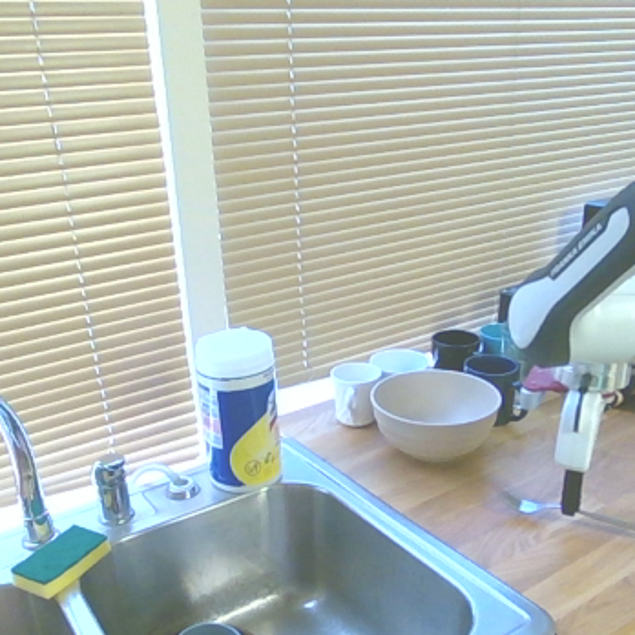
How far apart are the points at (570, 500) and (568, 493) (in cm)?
1.1
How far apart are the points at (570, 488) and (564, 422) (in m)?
0.142
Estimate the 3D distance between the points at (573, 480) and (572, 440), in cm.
12.0
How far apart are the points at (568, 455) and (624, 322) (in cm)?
16.9
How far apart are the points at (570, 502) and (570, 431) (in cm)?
15.6
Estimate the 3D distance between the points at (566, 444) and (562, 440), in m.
0.005
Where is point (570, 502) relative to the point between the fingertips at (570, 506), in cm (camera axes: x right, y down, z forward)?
-0.4, -0.6, -1.0
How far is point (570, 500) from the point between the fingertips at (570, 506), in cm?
1.5
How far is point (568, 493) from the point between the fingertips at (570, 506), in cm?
2.5
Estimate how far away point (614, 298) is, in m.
0.682
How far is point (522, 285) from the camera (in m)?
0.714
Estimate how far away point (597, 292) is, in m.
0.618
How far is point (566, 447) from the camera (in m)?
0.778
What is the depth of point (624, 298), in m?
0.682
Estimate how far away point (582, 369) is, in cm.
80.0
